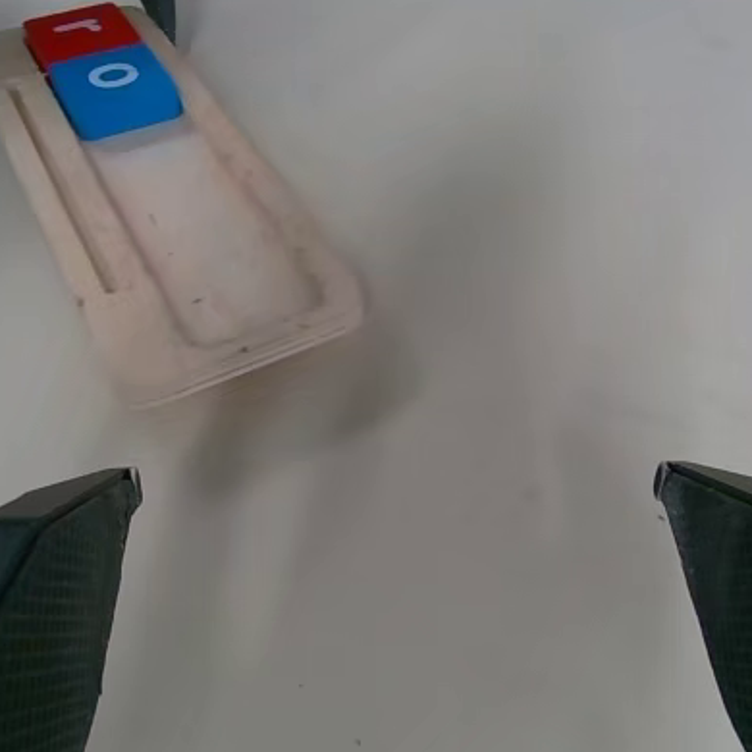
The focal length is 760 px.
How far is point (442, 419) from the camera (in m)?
0.176
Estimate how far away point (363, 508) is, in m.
0.164
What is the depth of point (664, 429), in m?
0.174
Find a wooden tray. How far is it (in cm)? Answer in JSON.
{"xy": [203, 274], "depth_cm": 18.9}
